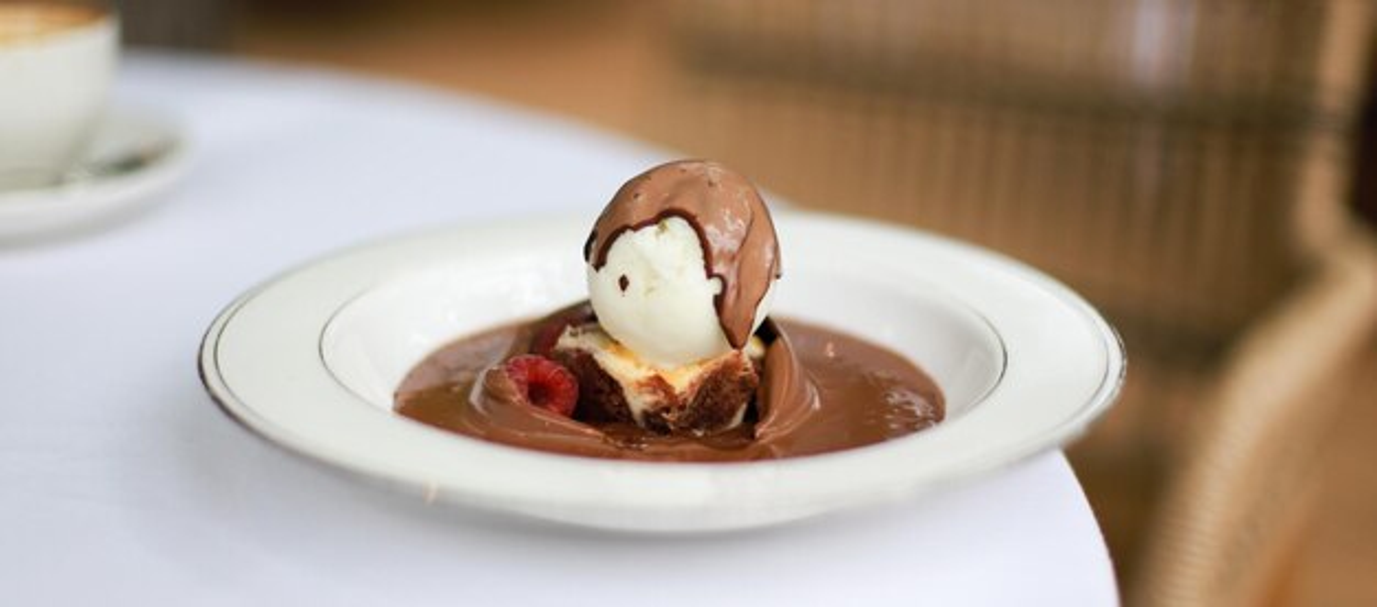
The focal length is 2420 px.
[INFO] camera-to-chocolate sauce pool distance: 70.5 cm
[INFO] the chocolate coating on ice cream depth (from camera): 71.1 cm
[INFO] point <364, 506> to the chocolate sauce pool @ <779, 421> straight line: 12.4 cm
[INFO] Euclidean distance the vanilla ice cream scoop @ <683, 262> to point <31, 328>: 26.6 cm
